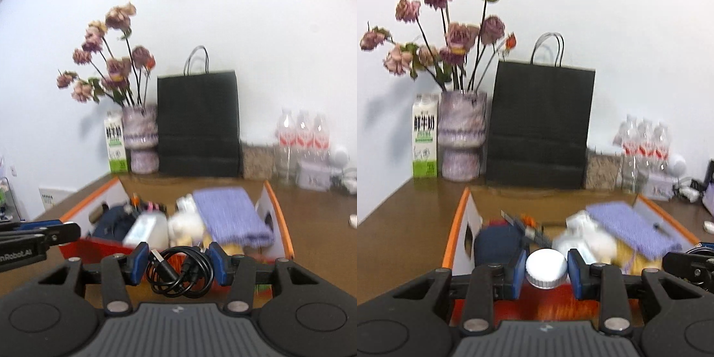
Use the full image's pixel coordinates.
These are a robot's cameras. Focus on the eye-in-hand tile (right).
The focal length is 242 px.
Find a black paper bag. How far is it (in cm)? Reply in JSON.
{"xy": [540, 125], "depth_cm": 59.9}
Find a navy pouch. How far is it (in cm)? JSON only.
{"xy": [498, 242], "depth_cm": 29.8}
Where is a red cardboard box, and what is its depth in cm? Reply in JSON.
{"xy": [459, 225], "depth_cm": 28.4}
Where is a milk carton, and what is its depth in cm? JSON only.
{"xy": [425, 134], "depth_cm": 58.4}
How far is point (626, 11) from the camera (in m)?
0.579
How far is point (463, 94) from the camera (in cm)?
53.5
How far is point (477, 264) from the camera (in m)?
0.276
